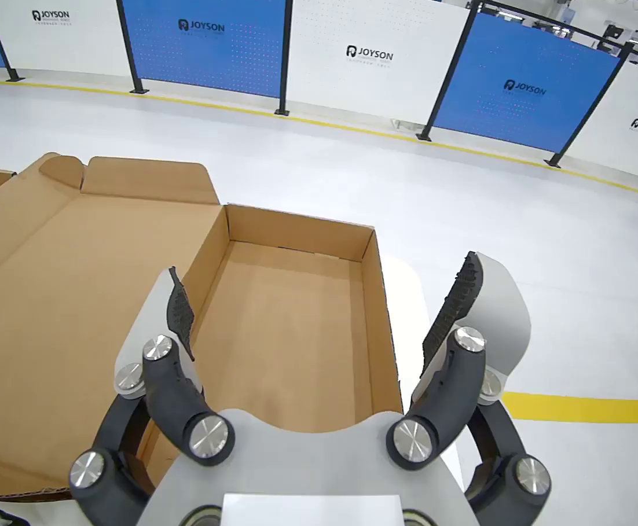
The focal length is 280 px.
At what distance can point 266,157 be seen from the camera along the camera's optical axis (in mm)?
2104

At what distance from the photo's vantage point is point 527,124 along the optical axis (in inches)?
104.86

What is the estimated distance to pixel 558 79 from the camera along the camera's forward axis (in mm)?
2237

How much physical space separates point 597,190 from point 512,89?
1562 millimetres

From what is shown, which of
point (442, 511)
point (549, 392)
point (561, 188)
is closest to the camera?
point (442, 511)

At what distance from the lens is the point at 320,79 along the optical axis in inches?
97.23

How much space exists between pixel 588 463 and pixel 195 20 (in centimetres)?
345.6

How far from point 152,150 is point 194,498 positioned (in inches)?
90.90

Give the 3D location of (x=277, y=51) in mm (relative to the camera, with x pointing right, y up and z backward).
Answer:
(-373, 1782, -2233)

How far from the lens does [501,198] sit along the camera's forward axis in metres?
2.31

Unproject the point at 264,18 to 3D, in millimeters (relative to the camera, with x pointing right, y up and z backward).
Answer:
(-449, 1931, -2059)

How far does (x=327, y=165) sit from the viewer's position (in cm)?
218.4

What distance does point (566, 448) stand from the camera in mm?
929

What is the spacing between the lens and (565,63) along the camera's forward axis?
212.5 cm

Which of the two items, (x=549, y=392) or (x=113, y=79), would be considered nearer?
(x=549, y=392)

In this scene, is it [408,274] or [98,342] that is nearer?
[98,342]

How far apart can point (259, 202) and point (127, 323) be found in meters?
1.57

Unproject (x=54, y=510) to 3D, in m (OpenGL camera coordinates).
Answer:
(-0.192, -0.180, -0.189)

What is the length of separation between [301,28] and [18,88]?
99.55 inches

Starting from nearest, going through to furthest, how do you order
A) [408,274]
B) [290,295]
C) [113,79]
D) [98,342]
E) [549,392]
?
[98,342]
[290,295]
[408,274]
[549,392]
[113,79]

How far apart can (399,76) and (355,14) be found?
638 millimetres

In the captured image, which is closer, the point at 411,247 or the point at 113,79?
the point at 411,247

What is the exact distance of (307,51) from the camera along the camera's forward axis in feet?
7.52
